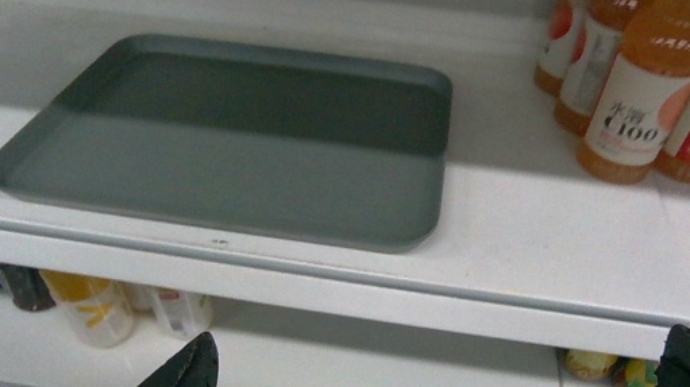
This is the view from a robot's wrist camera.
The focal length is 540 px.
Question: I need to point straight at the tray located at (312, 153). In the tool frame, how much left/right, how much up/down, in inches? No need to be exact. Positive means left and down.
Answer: (3, 4)

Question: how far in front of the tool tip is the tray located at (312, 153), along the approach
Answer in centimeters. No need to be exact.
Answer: 35

